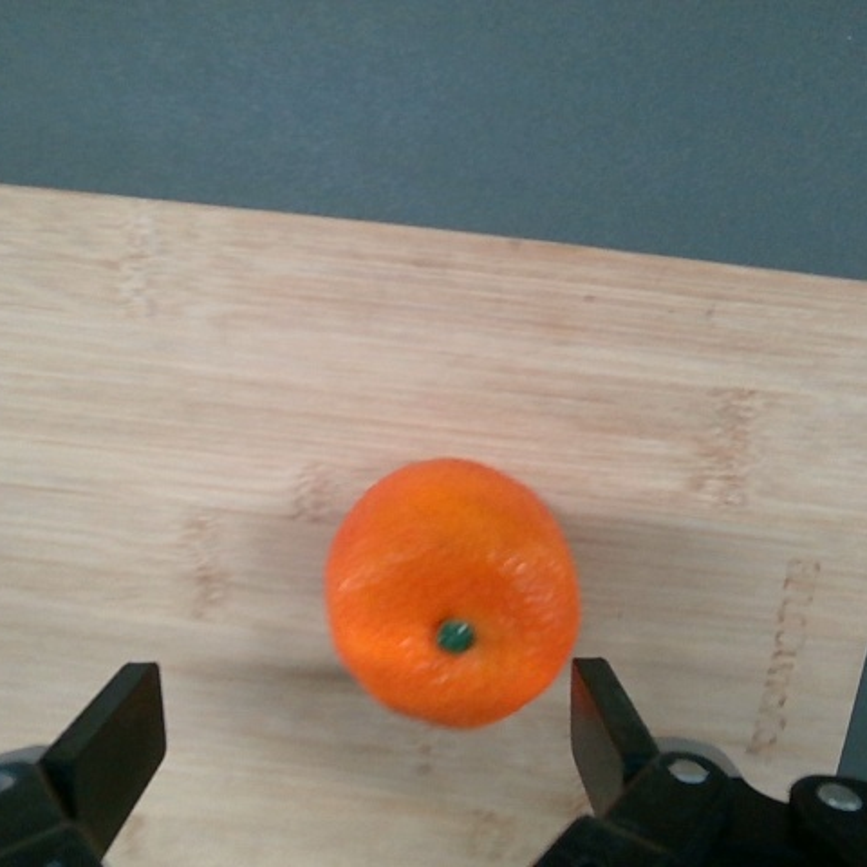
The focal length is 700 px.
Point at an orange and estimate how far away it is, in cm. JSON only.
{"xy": [450, 573], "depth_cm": 16.6}
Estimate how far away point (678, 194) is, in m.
0.210
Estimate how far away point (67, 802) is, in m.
0.112
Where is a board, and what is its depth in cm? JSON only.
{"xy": [129, 405], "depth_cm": 21.6}
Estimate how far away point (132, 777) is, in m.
0.135
